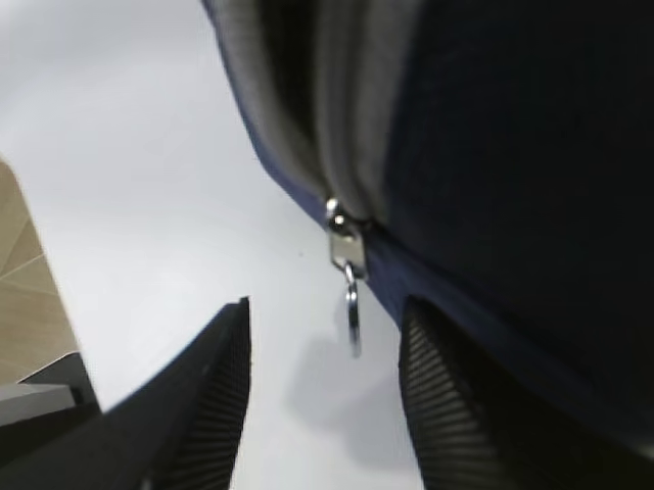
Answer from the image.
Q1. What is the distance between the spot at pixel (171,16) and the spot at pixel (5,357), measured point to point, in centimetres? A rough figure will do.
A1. About 98 cm.

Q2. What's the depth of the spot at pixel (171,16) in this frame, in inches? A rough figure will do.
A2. The depth is 10 in.

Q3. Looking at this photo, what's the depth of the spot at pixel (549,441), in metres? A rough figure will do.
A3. Somewhere near 0.07 m.

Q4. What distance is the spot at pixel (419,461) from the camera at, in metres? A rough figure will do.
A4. Roughly 0.11 m.

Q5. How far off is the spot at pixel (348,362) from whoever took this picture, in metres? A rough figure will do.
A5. The depth is 0.18 m.

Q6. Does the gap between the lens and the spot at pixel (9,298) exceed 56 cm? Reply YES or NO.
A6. YES.

